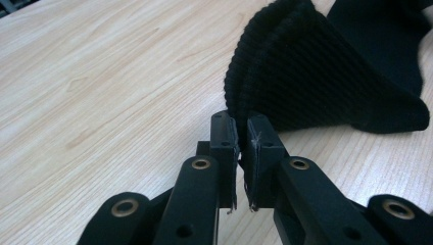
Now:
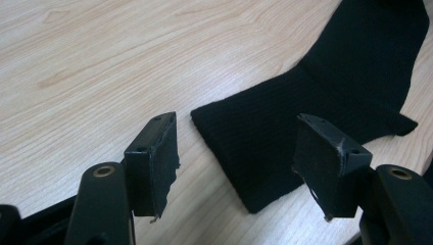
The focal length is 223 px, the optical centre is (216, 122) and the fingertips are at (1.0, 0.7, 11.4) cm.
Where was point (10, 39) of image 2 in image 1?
[42, 111]
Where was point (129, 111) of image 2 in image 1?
[146, 157]
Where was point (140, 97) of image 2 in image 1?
[155, 142]
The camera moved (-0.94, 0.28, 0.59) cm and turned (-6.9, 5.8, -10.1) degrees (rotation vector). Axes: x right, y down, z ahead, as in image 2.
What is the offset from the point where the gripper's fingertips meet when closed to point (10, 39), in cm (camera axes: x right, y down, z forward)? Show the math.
Match in image 1: (42, 111)
Lens distortion: small
Without the rotation = (42, 111) rotated by (6.9, -5.8, 10.1) degrees = (6, 45)
Disparity in y = 45 − 39 = 6 px, too small to triangulate
Estimated depth ≈ 16.5 cm
Right of the camera ≈ -15.4 cm
Down from the camera ≈ -6.2 cm
Offset = (right, down, depth) − fingertips = (-15.4, -6.2, 16.5) − (1.0, 0.7, 11.4) = (-16.4, -6.9, 5.1) cm
Is that point where the fingertips would close? no
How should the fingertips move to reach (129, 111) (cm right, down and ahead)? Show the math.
Match in image 1: (146, 157)
Lens distortion: small
Without the rotation = (146, 157) rotated by (6.9, -5.8, 10.1) degrees = (118, 116)
Disparity in x = 118 − 129 = -11 px
Pixels from centre = 118 − 216 = -98 px
Depth = (focal length × move right − pixels from centre × move ahead) / disparity = (223 × (-0.94) − (-98) × 0.59) / (-11) = (-209.62 − (-57.82)) / (-11) = -151.8 / (-11) = 13.8 cm
Right of the camera = (x − centre x) × depth / focal length = (129 − 216) × 13.8 / 223 = -5.4 cm
Down from the camera = (y − centre y) × depth / focal length = (111 − 122) × 13.8 / 223 = -0.7 cm
Offset = (right, down, depth) − fingertips = (-5.4, -0.7, 13.8) − (1.0, 0.7, 11.4) = (-6.4, -1.4, 2.4) cm
Is that point where the fingertips would close? no
